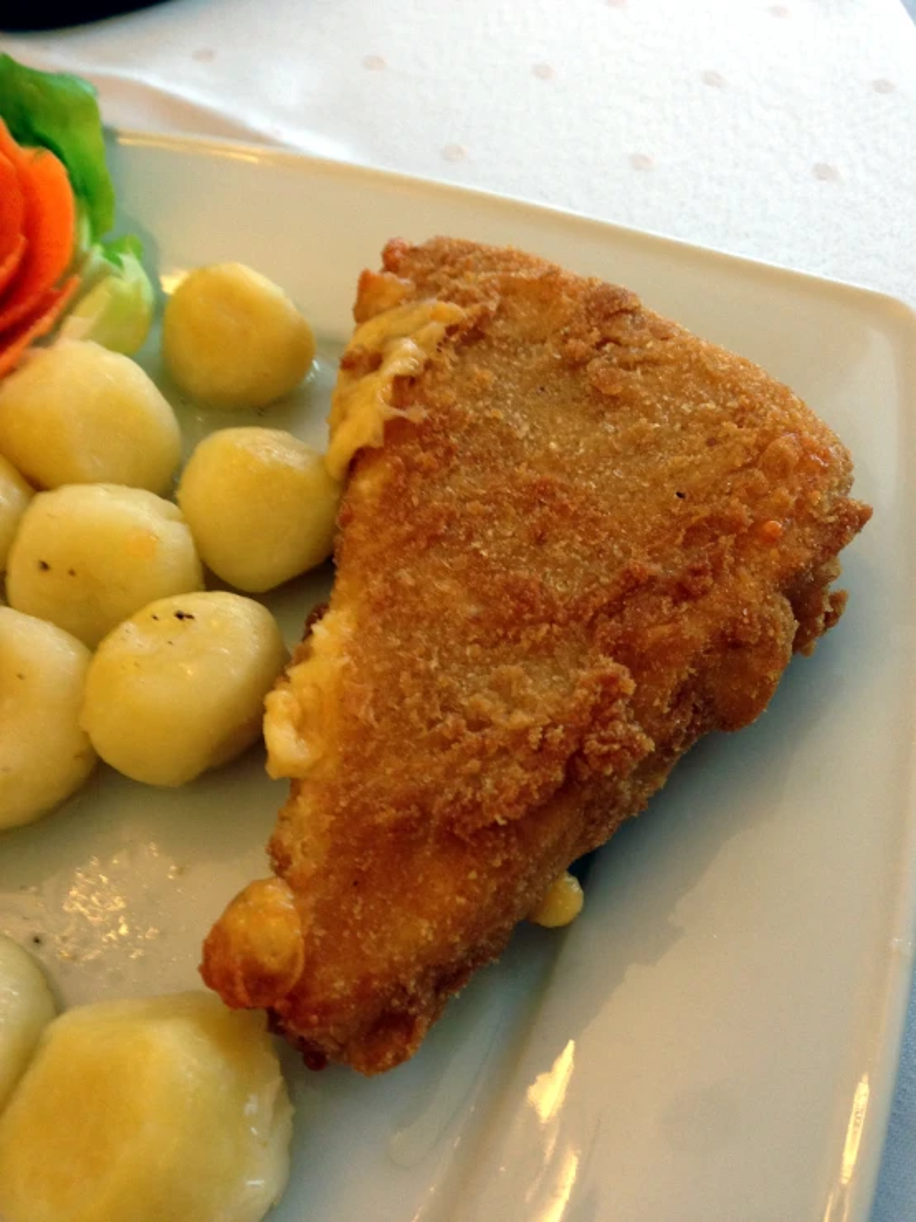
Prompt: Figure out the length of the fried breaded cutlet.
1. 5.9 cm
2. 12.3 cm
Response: 2

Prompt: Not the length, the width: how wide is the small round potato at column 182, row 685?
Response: 2.6 cm

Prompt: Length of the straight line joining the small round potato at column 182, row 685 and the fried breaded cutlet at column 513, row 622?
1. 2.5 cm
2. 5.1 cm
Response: 2

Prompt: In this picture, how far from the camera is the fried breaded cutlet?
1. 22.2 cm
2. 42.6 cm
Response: 1

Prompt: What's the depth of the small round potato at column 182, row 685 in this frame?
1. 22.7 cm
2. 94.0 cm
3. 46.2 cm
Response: 1

